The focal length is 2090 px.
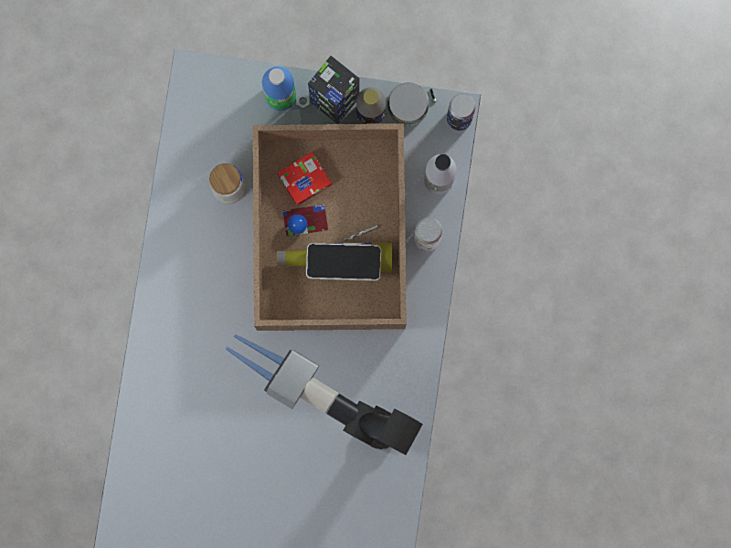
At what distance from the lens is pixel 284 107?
4.24 meters

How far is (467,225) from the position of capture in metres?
5.15

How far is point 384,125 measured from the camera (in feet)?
13.59

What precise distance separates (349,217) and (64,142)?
1.19m

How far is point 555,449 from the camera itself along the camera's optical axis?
5.09 metres

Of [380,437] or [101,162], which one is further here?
[101,162]

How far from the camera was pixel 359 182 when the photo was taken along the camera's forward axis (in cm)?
424.8

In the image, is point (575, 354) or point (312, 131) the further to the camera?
point (575, 354)

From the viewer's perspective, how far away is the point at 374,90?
13.464ft

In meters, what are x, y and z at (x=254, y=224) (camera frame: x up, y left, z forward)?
(0.098, 0.219, 4.121)

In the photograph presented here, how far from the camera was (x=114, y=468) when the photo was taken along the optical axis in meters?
4.19

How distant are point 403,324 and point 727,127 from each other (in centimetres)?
142.1

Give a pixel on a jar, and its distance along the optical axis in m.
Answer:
(227, 184), 4.114 m

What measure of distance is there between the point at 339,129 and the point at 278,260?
11.51 inches

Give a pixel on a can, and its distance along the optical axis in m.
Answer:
[428, 234], 4.105 m

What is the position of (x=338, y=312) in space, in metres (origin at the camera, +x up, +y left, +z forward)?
(-0.079, 0.055, 4.219)

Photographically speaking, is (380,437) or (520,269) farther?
(520,269)

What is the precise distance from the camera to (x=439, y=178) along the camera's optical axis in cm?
409.0

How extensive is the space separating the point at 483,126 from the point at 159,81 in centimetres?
81.4
